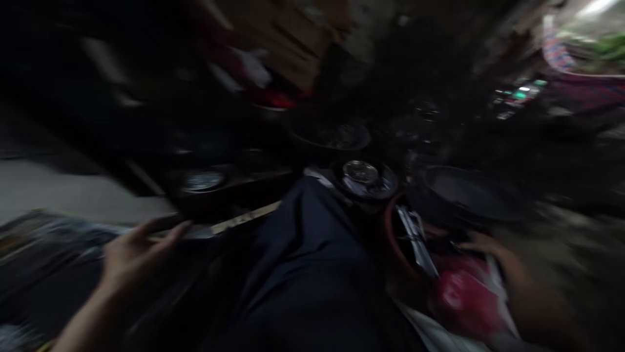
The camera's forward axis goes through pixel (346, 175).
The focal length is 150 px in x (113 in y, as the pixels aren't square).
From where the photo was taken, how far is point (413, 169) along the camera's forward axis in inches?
41.65

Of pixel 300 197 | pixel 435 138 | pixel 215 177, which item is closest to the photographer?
pixel 300 197

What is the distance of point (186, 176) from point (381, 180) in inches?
37.32

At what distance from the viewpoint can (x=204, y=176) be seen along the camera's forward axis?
0.73 m

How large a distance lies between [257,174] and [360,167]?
0.57m

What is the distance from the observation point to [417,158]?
3.613 ft

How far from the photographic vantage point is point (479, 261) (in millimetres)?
526

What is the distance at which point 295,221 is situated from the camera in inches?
16.51

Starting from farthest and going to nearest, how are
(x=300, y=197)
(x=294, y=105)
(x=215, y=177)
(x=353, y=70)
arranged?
(x=353, y=70) → (x=294, y=105) → (x=215, y=177) → (x=300, y=197)

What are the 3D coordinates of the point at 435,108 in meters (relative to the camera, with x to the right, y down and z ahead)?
(0.719, -0.717, 1.231)

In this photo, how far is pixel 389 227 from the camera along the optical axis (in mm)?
644

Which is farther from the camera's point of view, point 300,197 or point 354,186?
point 354,186

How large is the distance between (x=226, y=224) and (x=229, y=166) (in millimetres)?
389

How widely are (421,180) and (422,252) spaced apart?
14.78 inches

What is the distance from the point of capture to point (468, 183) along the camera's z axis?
922mm

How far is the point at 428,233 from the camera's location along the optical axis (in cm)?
67.1

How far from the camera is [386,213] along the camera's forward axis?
69.4 cm

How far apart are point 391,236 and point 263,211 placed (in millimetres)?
666

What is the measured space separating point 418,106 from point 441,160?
0.64 metres

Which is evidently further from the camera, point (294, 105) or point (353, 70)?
point (353, 70)

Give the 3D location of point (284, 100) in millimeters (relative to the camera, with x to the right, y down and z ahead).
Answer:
(-333, -531, 818)

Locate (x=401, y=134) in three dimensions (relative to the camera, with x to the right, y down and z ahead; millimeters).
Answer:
(418, -406, 1155)
